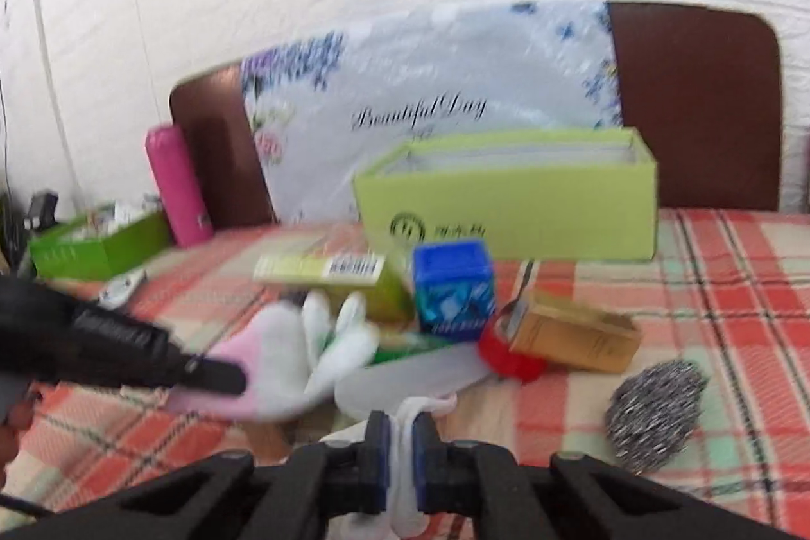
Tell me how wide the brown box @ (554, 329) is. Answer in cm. About 3.7 centimeters across.
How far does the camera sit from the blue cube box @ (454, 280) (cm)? 30.9 centimeters or so.
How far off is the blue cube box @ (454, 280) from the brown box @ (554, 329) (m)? 0.077 meters
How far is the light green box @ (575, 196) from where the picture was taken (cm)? Roughly 37.3 centimeters from the viewpoint.
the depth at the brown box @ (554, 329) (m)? The depth is 0.262 meters.
